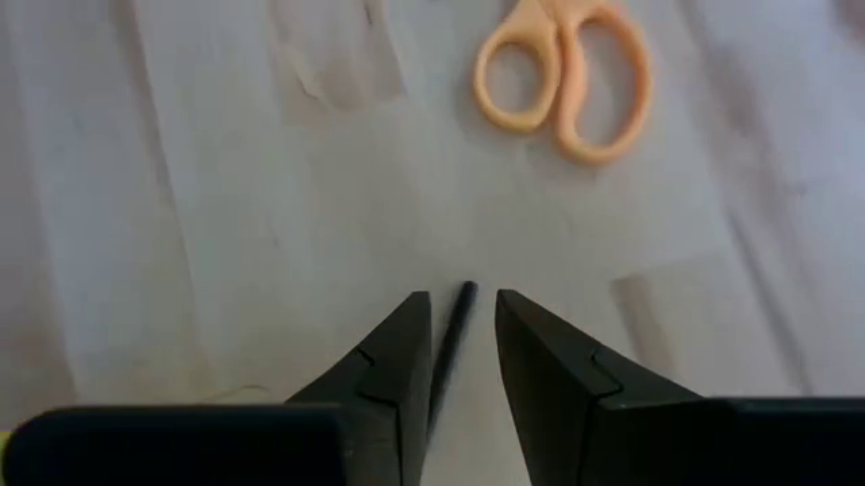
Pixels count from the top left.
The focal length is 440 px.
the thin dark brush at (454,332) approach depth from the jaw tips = 2.4 centimetres
